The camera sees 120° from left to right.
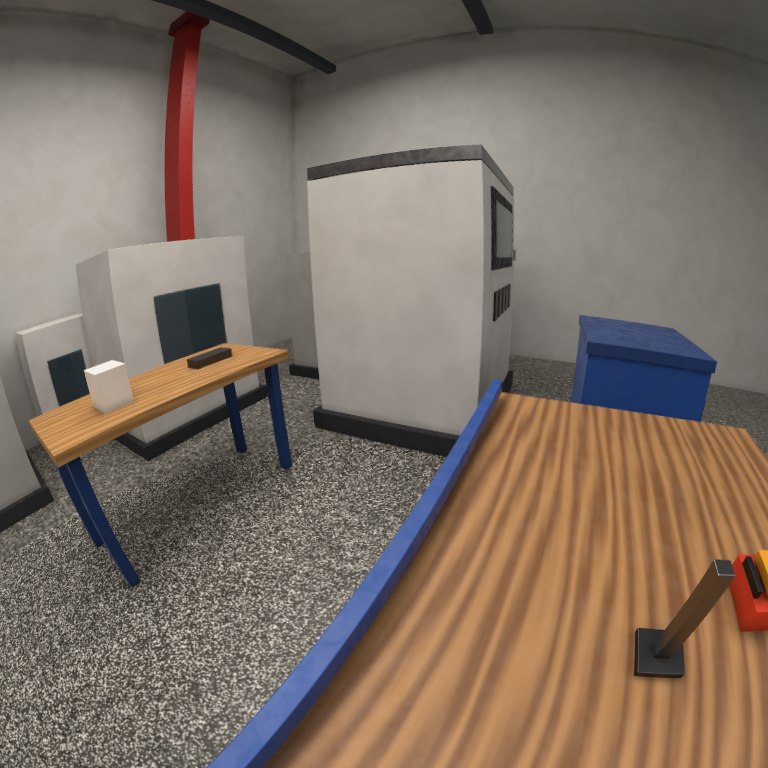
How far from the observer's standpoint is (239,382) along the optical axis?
3.184 meters

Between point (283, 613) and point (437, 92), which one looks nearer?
point (283, 613)

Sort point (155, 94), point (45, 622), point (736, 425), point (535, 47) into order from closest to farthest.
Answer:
point (45, 622), point (736, 425), point (155, 94), point (535, 47)

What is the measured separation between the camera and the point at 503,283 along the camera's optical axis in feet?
8.730

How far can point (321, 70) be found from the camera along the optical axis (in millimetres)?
3862

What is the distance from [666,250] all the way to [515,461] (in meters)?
4.271

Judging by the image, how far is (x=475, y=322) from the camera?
81.69 inches

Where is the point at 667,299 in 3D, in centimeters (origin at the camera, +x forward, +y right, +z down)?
(341.7, 340.6, -101.5)

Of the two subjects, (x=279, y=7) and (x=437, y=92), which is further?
(x=437, y=92)

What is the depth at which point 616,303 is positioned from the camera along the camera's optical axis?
3.756 meters

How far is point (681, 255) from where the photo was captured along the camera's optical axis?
315.8cm

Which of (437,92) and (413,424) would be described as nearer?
(413,424)

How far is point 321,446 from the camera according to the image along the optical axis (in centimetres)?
257.9

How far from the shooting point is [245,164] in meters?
4.260

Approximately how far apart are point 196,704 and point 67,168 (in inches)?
167.63

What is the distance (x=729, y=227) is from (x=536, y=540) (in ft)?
16.082

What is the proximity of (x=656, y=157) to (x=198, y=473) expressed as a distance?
5562 millimetres

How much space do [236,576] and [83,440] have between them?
898 mm

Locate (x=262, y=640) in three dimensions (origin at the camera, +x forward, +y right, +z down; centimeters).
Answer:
(112.8, -47.1, 99.4)

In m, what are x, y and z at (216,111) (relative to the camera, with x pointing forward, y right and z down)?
(3.548, -2.204, -3.586)

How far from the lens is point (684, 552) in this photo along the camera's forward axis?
0.449 metres

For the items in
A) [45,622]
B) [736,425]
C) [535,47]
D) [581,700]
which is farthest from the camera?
[535,47]

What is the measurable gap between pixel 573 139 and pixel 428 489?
4634mm
